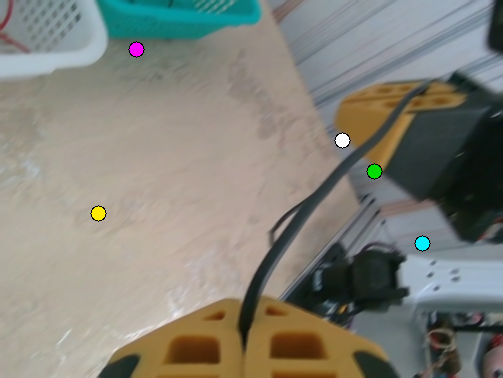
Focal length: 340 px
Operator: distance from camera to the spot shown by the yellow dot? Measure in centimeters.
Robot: Around 36.9 centimeters
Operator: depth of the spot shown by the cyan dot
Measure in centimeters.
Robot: Around 80.0 centimeters
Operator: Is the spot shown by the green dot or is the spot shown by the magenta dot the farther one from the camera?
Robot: The spot shown by the green dot
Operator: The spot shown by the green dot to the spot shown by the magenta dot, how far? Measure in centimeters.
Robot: Around 58.1 centimeters
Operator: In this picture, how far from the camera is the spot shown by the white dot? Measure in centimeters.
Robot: Around 81.0 centimeters
